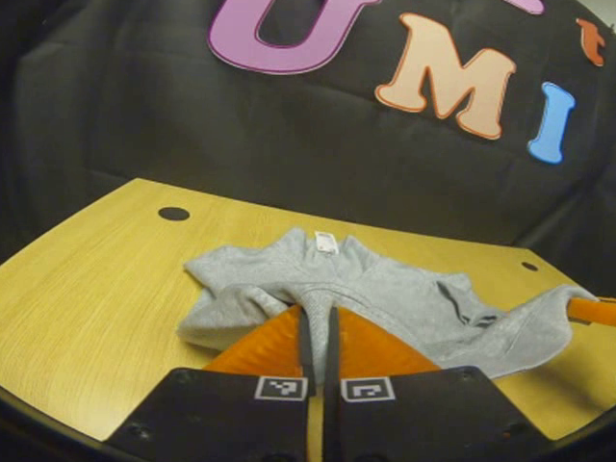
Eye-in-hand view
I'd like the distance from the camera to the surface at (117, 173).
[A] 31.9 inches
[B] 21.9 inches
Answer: B
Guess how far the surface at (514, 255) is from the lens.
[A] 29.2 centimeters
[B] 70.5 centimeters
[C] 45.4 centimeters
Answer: B
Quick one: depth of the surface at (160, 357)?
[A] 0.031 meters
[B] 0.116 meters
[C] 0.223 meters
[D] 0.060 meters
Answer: C
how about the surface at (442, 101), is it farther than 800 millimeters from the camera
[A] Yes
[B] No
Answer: B
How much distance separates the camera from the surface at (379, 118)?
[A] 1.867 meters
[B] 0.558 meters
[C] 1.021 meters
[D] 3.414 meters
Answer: B
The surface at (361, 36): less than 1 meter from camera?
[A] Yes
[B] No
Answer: A
